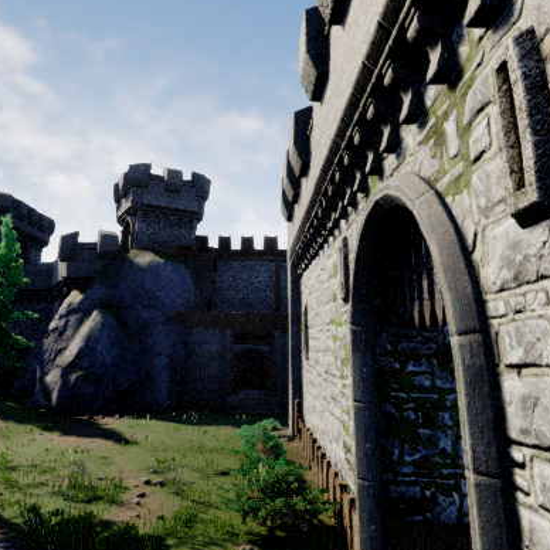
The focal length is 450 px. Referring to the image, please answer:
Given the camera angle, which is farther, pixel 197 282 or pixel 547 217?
pixel 197 282

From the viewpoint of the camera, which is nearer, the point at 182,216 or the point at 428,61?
the point at 428,61

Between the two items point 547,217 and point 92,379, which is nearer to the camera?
point 547,217

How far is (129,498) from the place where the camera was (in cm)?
1277

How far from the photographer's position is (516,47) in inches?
146

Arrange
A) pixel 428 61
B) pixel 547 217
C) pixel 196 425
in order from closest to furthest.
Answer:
1. pixel 547 217
2. pixel 428 61
3. pixel 196 425

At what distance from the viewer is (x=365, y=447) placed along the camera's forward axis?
30.4ft

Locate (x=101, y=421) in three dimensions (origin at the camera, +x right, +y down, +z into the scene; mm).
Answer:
(-8784, 7210, 22746)

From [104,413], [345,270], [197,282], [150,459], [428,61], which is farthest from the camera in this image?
[197,282]

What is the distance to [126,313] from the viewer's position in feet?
95.4

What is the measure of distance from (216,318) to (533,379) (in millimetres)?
26737

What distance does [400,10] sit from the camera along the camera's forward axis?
218 inches

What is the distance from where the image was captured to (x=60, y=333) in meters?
28.6

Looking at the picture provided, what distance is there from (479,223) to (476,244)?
217 millimetres

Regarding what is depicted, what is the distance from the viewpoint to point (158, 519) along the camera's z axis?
11.2 metres

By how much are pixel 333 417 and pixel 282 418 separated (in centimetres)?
1318

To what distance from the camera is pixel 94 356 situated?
26.2 m

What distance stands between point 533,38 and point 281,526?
11.3m

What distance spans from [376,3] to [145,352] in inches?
996

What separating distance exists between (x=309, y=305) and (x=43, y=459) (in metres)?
11.2

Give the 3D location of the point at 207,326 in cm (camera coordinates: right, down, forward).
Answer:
(-453, 321, 2964)

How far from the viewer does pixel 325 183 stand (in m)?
11.4

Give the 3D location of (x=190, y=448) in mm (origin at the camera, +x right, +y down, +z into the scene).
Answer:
(-3445, 6689, 18473)
